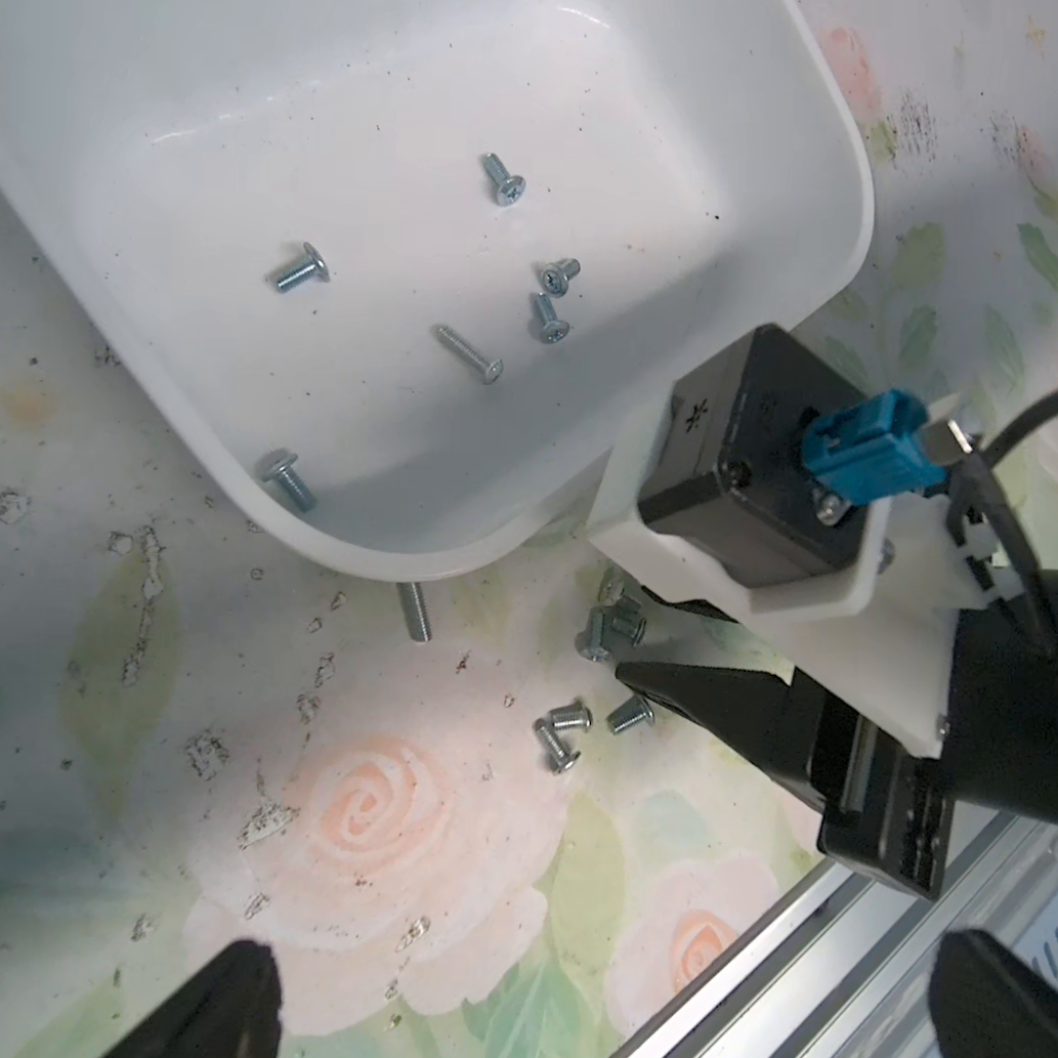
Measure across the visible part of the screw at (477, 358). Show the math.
Actual size ≈ 2.5 cm
Edge pixels: (443, 325), (498, 378)
Size in the image = √((498 - 443)² + (378 - 325)²) = 76 px
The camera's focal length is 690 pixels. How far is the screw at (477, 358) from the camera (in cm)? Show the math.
Distance from the camera = focal length × actual size / size in the image = 690 × 2.5 / 76 = 22.7 cm
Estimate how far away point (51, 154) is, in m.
0.17
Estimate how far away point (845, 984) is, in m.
0.28
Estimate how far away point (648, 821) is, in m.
0.25
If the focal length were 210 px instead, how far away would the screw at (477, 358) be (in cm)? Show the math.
Distance from the camera = focal length × actual size / size in the image = 210 × 2.5 / 76 = 6.9 cm
